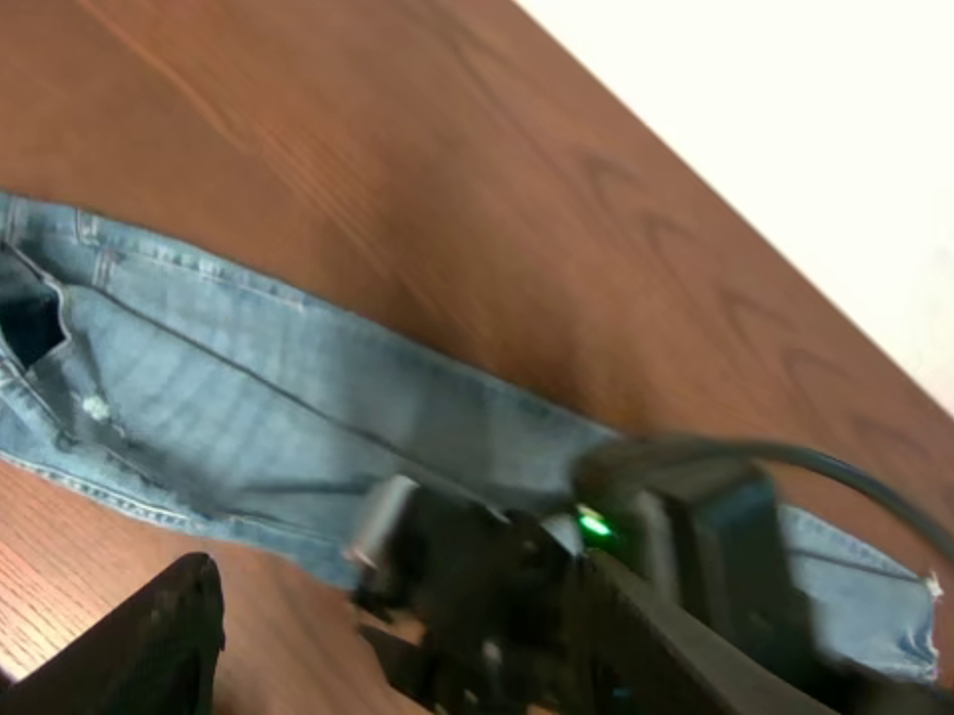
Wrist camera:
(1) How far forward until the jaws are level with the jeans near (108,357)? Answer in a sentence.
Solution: The forward distance from the fingertips along the approach axis to the jeans near (108,357) is 33 cm.
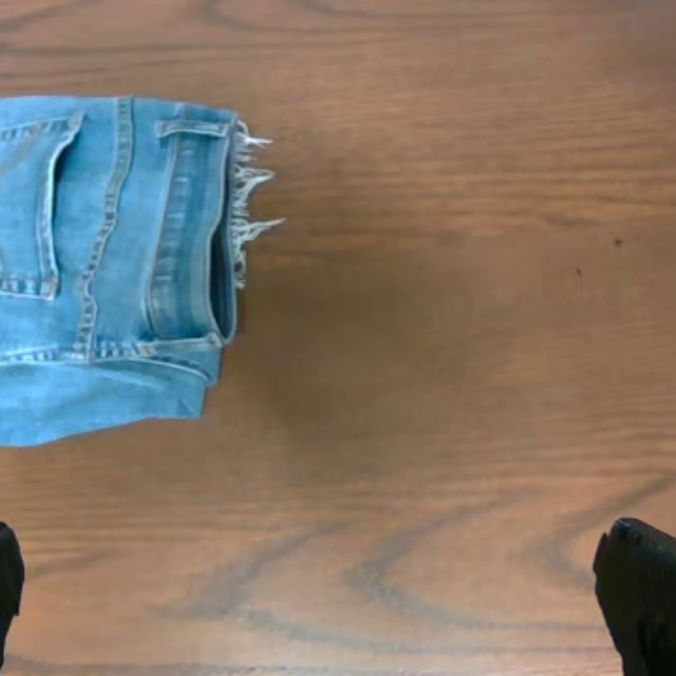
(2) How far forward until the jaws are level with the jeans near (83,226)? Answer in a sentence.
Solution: The forward distance from the fingertips along the approach axis to the jeans near (83,226) is 31 cm.
